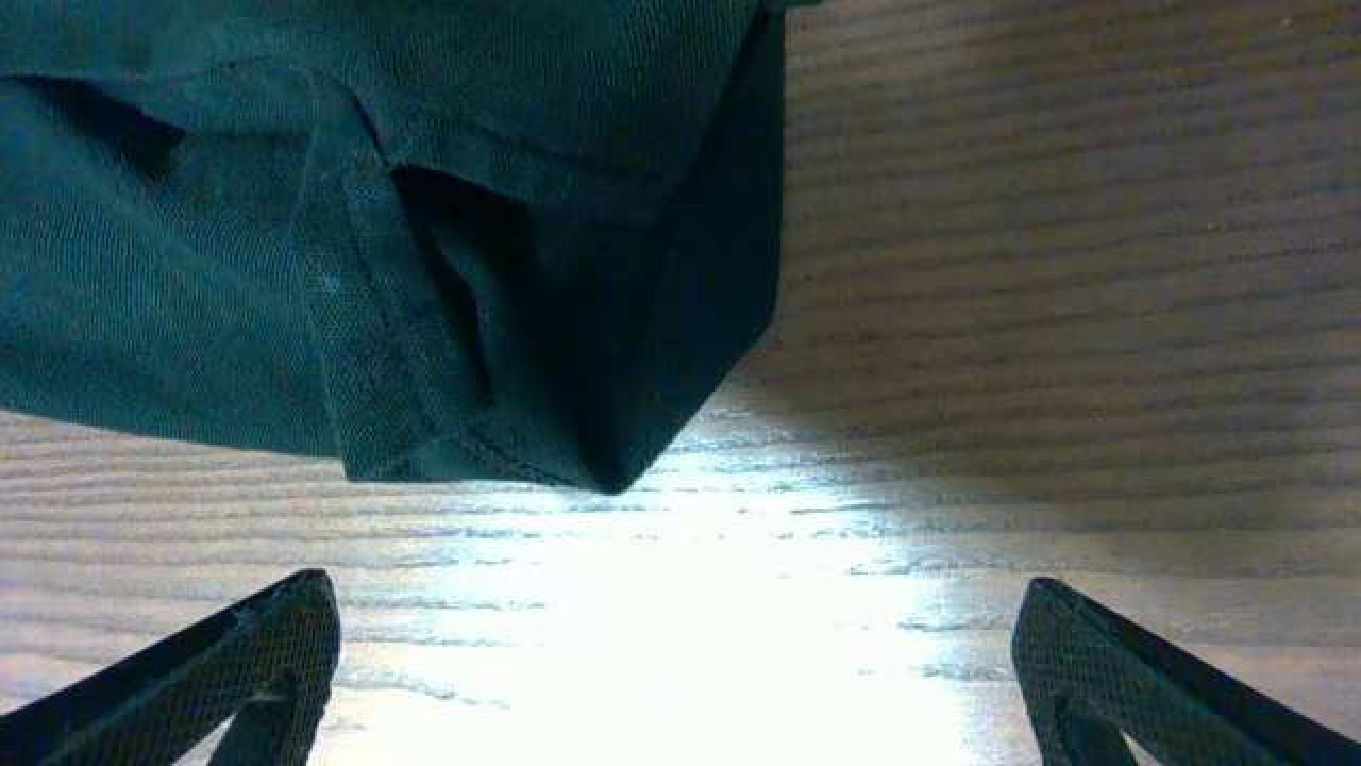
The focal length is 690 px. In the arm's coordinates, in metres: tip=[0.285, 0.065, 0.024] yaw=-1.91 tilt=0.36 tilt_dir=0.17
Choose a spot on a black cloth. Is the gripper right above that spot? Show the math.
Black cloth: at (390, 222)
Going straight down, the gripper lands at: (709, 540)
Error right in the image ≈ -0.048 m
Error up in the image ≈ 0.057 m
Image right, in the arm's axes = (cos(yaw), sin(yaw)) = (cos(-1.91), sin(-1.91)) = (-0.333, -0.943)
Image up, in the arm's axes = (-sin(yaw), cos(yaw)) = (0.943, -0.333)
Move = error right × image right + error up × image up = -0.048 × (-0.333, -0.943) + 0.057 × (0.943, -0.333) = (0.070, 0.026) m
New position = tip + move = (0.285, 0.065) + (0.070, 0.026) = (0.355, 0.091) m
Length of the move = √(0.070² + 0.026²) = 0.075 m
Lined up (within 0.02 m)? 0.075 ≥ 0.02, so no
